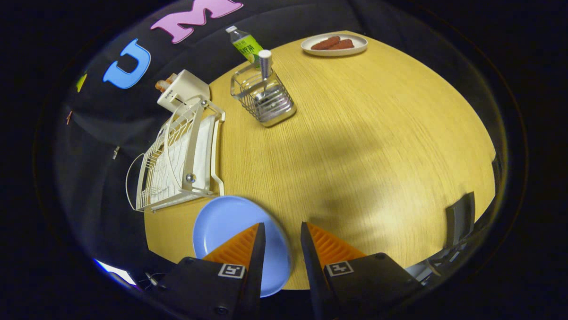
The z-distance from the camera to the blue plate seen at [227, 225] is 0.207 metres.
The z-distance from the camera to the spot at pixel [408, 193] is 0.127 metres.
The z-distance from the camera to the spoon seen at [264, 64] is 0.133 metres.
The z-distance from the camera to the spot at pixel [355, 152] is 0.177 metres.
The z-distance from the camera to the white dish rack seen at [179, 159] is 0.367 metres.
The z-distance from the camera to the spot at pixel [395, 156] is 0.151 metres.
